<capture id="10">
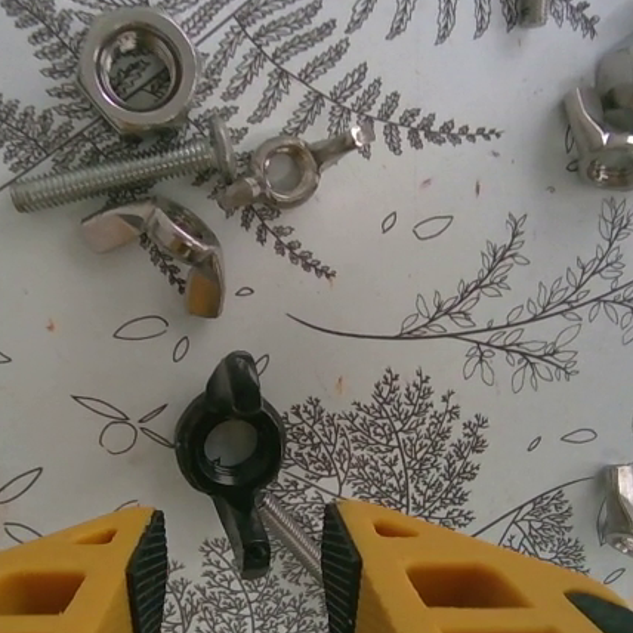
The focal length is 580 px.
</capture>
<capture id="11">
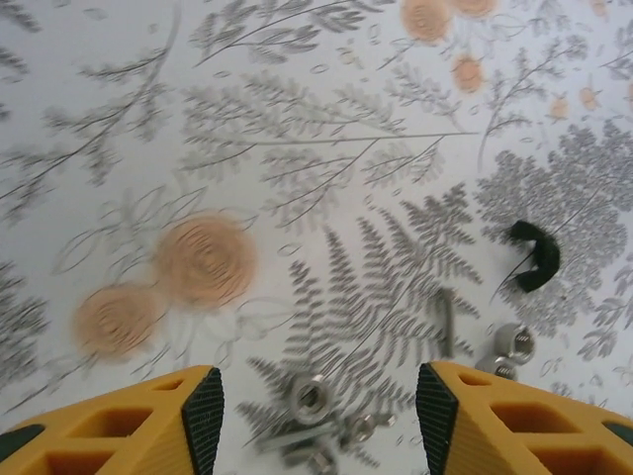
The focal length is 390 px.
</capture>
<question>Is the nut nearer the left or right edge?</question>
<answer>right</answer>
